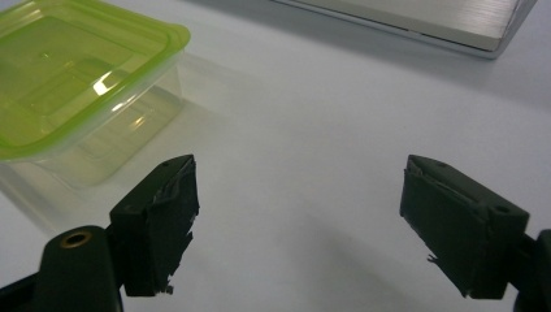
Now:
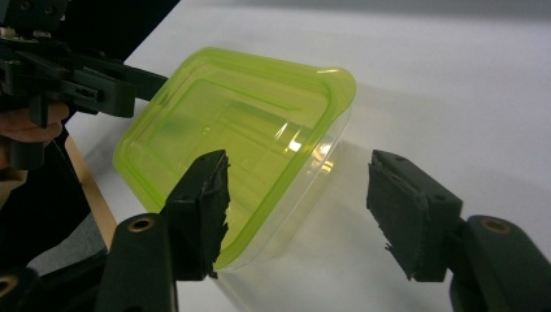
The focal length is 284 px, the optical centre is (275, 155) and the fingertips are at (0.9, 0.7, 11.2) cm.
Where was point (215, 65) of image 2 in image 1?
[73, 9]
